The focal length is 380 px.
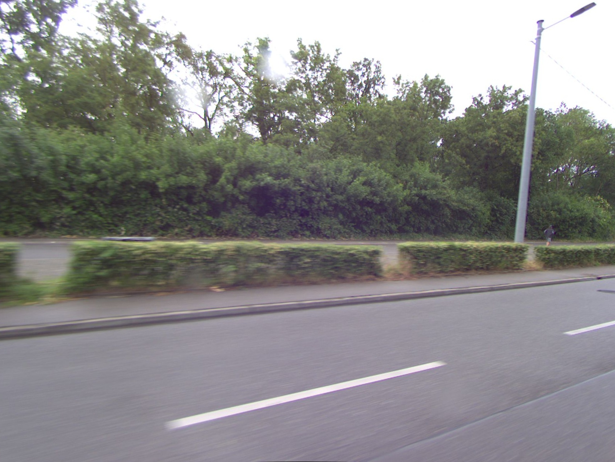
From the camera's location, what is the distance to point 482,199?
145 feet

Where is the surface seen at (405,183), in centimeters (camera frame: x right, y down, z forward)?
(883, -409, 3410)

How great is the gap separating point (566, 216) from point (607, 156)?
2248 cm

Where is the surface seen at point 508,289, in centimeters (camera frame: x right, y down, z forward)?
(530, 149, 1000)

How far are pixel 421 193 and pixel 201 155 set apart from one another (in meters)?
20.8

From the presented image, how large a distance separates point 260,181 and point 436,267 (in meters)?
15.2

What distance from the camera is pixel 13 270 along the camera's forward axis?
6302 millimetres

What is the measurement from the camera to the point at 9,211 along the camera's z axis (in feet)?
64.6

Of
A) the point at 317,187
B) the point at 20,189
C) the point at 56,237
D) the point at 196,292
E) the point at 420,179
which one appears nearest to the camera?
the point at 196,292

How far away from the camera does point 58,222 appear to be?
20.8 meters

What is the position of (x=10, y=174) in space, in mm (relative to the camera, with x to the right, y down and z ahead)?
(-14711, -2671, 18641)

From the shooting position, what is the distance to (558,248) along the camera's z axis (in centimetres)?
1555

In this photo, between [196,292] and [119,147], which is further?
[119,147]

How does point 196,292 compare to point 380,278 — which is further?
point 380,278

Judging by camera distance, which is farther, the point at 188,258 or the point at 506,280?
the point at 506,280

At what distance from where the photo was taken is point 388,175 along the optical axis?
32.5 m

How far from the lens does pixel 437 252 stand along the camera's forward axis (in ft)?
37.8

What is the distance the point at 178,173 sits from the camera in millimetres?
22557

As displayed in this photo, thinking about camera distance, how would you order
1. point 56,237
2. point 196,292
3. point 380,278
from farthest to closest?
point 56,237, point 380,278, point 196,292

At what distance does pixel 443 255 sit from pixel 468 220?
32.0 meters

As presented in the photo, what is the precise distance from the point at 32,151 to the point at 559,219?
5590cm

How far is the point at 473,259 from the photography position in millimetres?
12581

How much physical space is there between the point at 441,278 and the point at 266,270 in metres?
5.07
